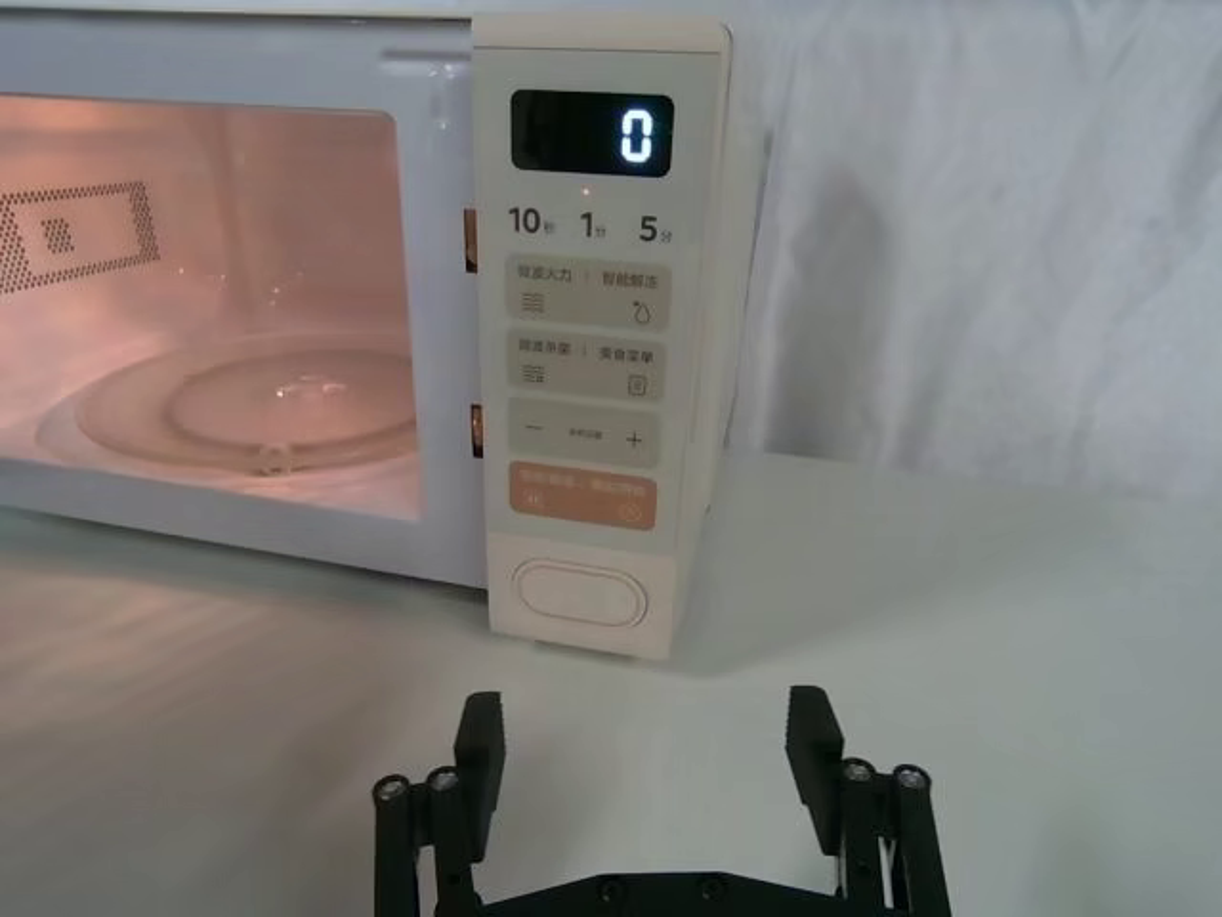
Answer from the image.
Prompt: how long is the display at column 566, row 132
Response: Around 2.0 inches long.

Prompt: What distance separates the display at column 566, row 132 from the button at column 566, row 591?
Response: My estimate is 6.9 inches.

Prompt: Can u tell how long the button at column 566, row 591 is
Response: 2.2 inches end to end.

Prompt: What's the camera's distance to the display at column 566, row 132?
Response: About 9.4 inches.

